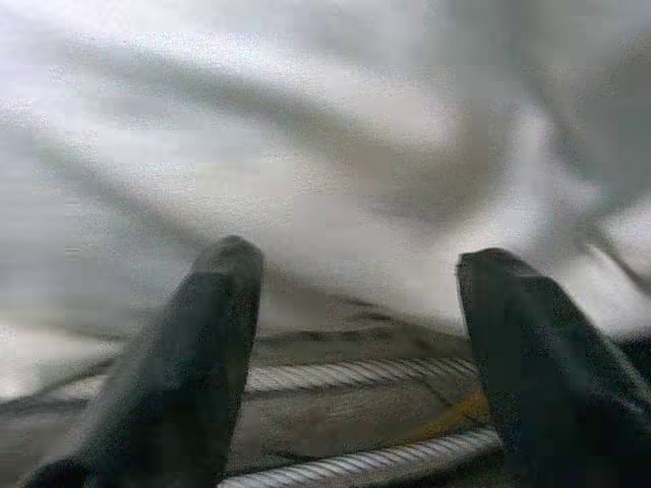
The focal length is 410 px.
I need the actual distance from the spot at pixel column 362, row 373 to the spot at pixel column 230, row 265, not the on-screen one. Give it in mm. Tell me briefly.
~136 millimeters
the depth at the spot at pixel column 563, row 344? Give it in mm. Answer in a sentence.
I'd say 63 millimeters.
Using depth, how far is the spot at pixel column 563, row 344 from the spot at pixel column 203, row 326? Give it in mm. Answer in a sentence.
The distance is about 55 millimeters.
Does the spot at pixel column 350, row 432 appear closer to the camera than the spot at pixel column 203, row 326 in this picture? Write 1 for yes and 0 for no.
0
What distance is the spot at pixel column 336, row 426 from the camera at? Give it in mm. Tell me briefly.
214 millimeters or so.
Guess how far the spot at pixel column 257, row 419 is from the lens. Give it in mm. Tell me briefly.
Depth: 191 millimeters.
